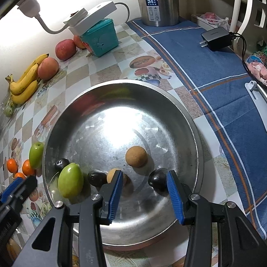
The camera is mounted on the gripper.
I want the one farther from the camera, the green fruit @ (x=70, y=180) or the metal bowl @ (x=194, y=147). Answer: green fruit
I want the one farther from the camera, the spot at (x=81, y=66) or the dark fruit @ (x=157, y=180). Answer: spot at (x=81, y=66)
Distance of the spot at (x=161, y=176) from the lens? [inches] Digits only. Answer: 5.3
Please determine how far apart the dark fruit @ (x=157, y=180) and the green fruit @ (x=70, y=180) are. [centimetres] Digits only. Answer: 11.5
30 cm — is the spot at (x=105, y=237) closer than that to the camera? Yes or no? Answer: yes
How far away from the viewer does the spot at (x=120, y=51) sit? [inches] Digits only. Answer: 10.3
